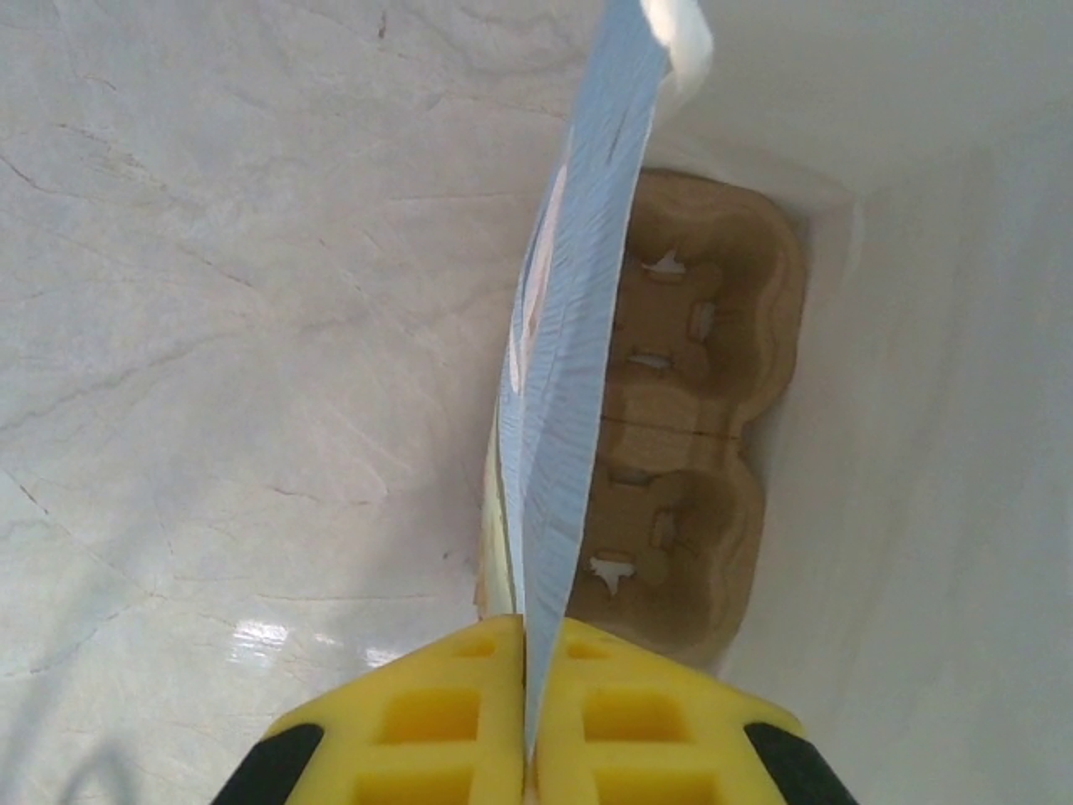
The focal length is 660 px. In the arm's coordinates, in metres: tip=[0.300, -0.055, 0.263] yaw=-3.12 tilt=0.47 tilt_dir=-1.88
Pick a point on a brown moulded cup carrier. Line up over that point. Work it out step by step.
Brown moulded cup carrier: at (688, 418)
Where the gripper would land: (451, 470)
Offset right in the image ≈ 0.105 m
Offset up in the image ≈ 0.026 m
Image right, in the arm's axes = (cos(yaw), sin(yaw)) = (cos(-3.12), sin(-3.12)) = (-1.000, -0.022)
Image up, in the arm's axes = (-sin(yaw), cos(yaw)) = (0.022, -1.000)
Move = offset right * image right + offset up * image up = 0.105 * (-1.000, -0.022) + 0.026 * (0.022, -1.000) = (-0.104, -0.028) m
Target = tip + move = (0.300, -0.055) + (-0.104, -0.028) = (0.196, -0.083) m
Length of the move = sqrt((-0.104)^2 + (-0.028)^2) = 0.108 m
Lined up before moving (within 0.02 m)? 0.108 >= 0.02, so no
